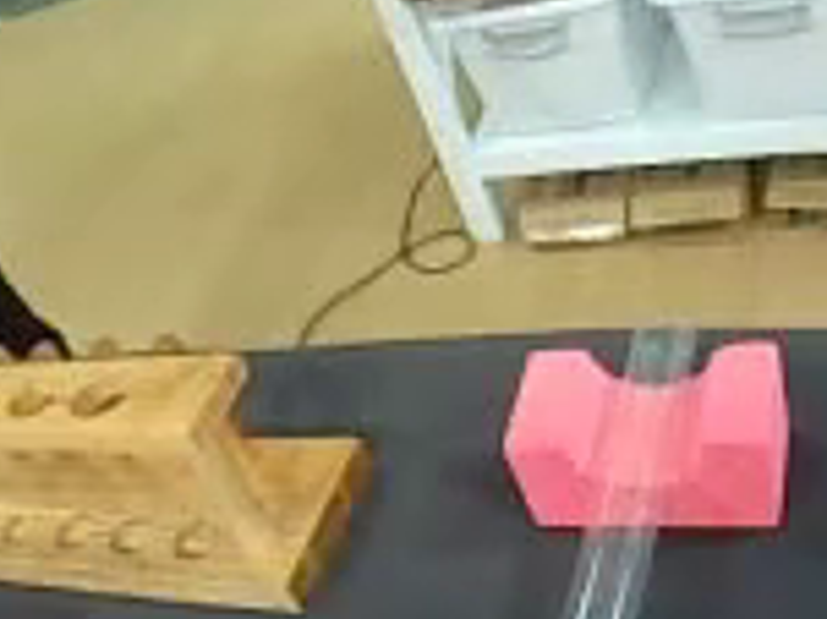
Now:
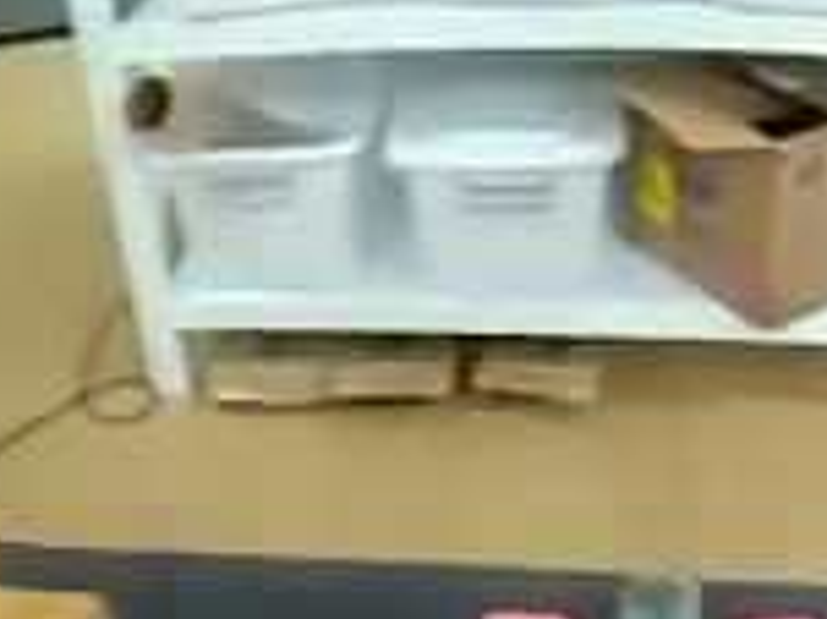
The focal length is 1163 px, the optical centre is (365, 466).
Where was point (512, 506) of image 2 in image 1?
[804, 317]
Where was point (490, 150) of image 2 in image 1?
out of view
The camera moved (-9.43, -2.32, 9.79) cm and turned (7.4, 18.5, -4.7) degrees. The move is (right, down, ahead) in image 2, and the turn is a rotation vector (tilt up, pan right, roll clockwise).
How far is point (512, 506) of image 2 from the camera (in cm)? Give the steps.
Same point in image 1: (804, 317)
Lens distortion: too large to triangulate
Depth by eye: about 149.4 cm
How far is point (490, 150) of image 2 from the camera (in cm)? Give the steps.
Same point in image 1: out of view, so can't triangulate
Depth by eye: about 142.9 cm
